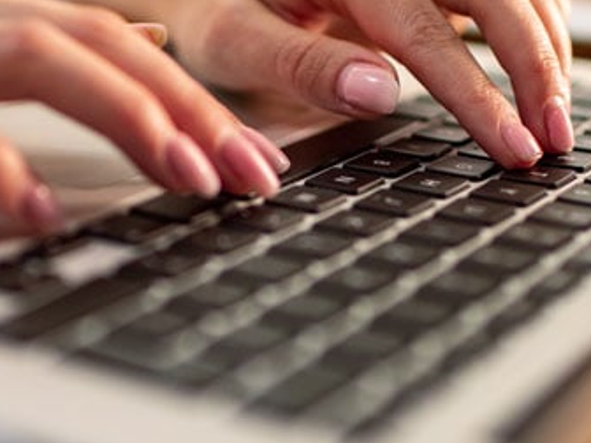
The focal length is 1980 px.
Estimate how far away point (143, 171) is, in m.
0.466
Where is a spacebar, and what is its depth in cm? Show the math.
Location: (340, 143)
Edges: (282, 176), (421, 120)
Size in the image = sqrt((421 - 282)^2 + (176 - 120)^2) = 150 px
Physical size: about 4.0 cm
Distance = focal length * physical size / size in the image = 1980 * 4.0 / 150 = 52.8 cm
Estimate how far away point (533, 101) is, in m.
0.543
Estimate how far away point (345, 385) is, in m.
0.361
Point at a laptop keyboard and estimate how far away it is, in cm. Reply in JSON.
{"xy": [372, 254], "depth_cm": 42.5}
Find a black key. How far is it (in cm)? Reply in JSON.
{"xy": [64, 310], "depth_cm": 38.9}
